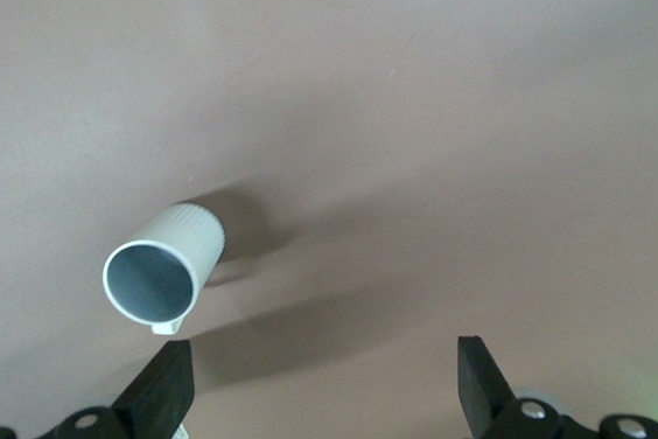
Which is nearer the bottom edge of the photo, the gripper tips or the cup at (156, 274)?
the gripper tips

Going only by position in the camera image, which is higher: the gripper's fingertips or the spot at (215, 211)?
the spot at (215, 211)

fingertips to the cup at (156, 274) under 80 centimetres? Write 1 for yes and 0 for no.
1

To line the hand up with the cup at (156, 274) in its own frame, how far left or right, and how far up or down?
left 18.4 centimetres, down 6.5 centimetres

